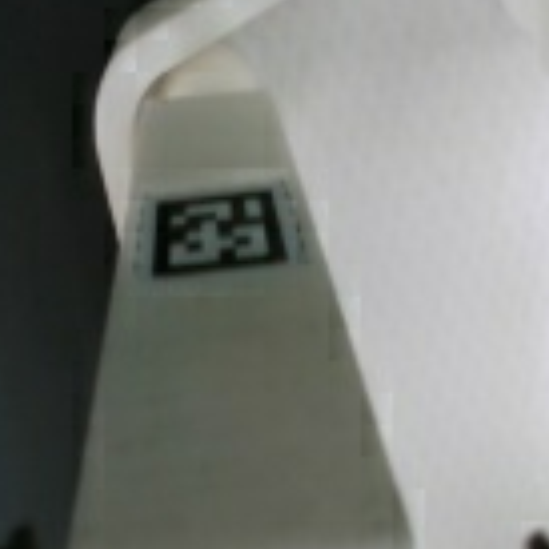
1. How far is it from pixel (90, 330) over to pixel (290, 134), in metres? A rough figure will do.
0.07 m
2. How much more distant from the viewpoint is pixel (290, 134) than pixel (170, 218), in metres? A rough figure will do.
0.09 m
3. I'm trying to figure out how much farther back pixel (130, 282) is than pixel (150, 474). Any idea, in metres? A rough figure will do.
0.03 m
4. For this photo, is pixel (90, 330) or pixel (190, 186) closer to the camera?
pixel (190, 186)
5. Work out how far pixel (330, 310) is from the camera's viewpoint. Answer in metres. A rough figure will do.
0.08 m
6. How far off is pixel (130, 282) from pixel (190, 186), in metres? A rough figure will do.
0.03 m
